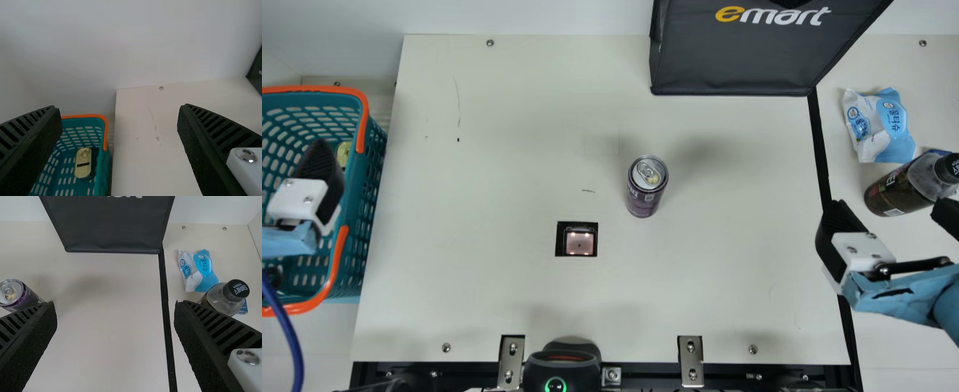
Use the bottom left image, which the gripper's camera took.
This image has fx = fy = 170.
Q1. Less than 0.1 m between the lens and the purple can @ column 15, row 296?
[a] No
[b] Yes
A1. a

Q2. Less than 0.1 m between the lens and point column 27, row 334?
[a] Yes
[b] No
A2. a

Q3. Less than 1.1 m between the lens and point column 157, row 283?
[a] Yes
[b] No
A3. a

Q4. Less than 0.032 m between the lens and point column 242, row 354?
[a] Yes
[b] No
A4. b

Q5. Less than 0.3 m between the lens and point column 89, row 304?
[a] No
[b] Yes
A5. a

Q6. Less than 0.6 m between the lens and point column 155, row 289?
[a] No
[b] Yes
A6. b

